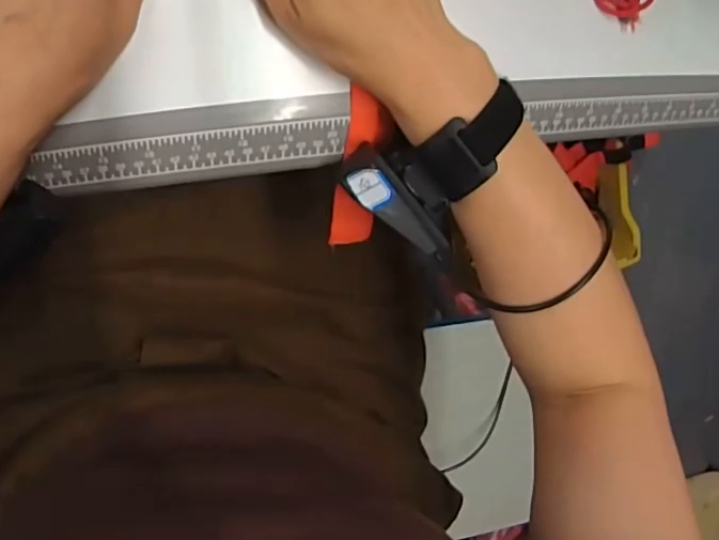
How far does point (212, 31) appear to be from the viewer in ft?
1.078

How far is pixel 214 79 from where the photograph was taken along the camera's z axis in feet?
1.102

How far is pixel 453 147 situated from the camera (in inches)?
12.92

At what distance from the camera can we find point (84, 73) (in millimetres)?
284

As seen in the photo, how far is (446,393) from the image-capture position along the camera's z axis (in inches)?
28.90

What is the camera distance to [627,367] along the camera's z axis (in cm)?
35.0

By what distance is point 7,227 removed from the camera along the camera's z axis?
0.295 metres

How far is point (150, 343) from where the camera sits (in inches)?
19.36
